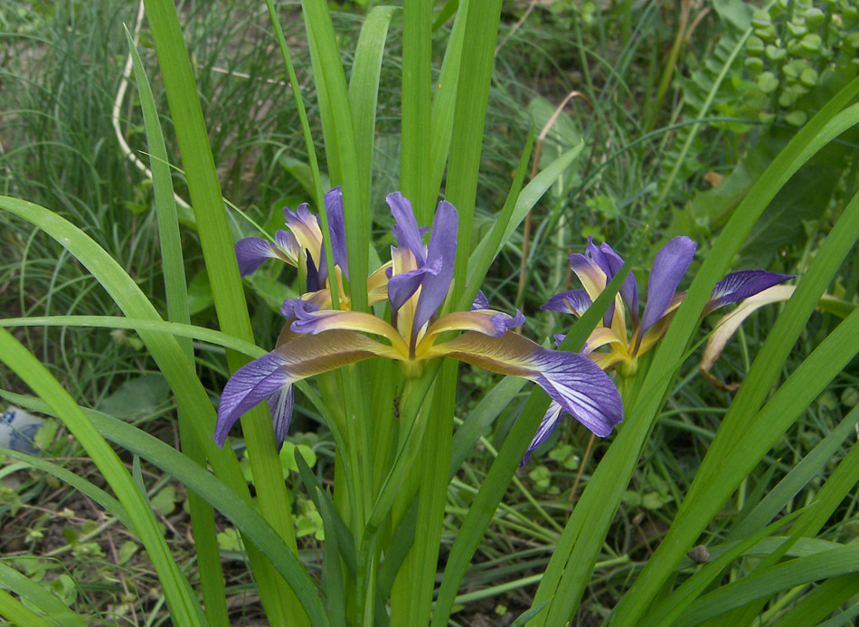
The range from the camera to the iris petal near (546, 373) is 243 mm.
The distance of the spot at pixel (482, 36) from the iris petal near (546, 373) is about 73 mm.
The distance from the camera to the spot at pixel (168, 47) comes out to 250 mm.
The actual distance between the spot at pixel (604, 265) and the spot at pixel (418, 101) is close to 61 mm.
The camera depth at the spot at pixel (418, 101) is 259 mm.
